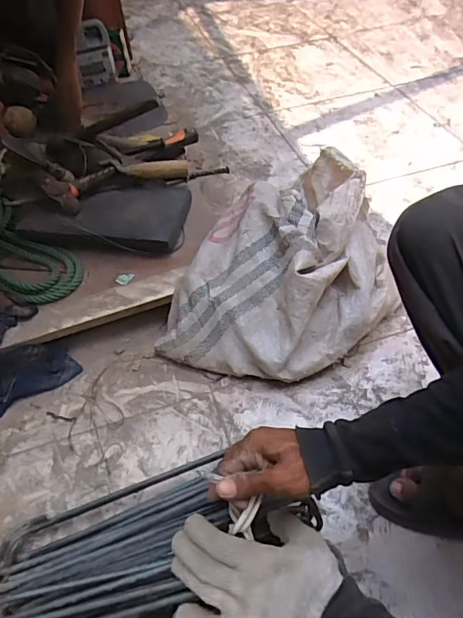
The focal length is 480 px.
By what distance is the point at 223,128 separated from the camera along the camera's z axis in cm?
126.8

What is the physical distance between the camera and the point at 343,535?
24.55 inches

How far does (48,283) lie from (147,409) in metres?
0.274

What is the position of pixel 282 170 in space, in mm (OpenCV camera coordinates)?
(123, -330, 1148)

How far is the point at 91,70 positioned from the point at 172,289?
0.704 m

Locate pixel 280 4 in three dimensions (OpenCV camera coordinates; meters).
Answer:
(0.187, -1.163, 1.838)

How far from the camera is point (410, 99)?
1311 millimetres

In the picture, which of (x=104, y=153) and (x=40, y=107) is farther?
(x=40, y=107)

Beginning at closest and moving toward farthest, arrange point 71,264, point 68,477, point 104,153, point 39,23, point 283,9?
point 68,477 → point 71,264 → point 104,153 → point 39,23 → point 283,9

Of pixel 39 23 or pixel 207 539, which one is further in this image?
pixel 39 23

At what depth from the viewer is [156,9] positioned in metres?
1.829

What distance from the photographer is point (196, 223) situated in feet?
3.032

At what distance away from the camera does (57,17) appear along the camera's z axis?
1.118m

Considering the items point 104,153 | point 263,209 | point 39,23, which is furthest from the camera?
point 39,23

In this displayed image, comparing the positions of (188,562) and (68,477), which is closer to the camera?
(188,562)

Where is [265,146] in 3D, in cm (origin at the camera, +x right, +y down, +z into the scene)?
(8.5, -40.8, 120.5)

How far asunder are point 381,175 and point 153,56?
0.917 m

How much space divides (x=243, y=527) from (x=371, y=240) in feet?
1.650

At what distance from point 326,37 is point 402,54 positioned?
287 millimetres

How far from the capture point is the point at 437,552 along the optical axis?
1.978 ft

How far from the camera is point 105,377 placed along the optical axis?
795mm

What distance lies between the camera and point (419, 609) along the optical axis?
0.572m

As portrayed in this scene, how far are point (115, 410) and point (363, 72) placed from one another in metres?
1.233
